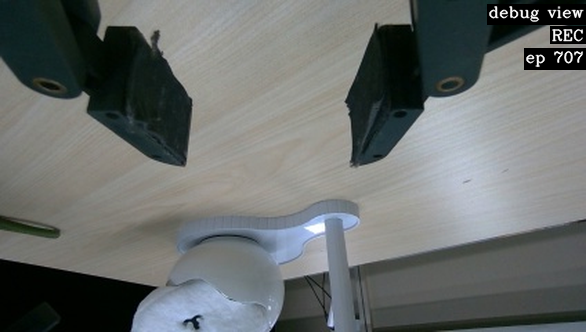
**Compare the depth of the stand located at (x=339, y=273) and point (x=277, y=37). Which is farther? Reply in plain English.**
It would be the stand located at (x=339, y=273).

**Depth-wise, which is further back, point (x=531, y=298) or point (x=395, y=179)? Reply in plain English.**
point (x=531, y=298)

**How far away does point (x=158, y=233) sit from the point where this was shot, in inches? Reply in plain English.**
15.0 in or so.

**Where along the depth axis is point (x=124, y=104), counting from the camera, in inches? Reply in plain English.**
About 2.7 in.

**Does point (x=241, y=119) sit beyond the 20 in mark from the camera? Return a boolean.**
False

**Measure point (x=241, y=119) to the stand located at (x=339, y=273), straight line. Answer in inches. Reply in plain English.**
The distance is about 7.1 in.

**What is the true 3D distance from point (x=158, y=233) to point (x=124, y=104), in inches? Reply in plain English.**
~13.9 in

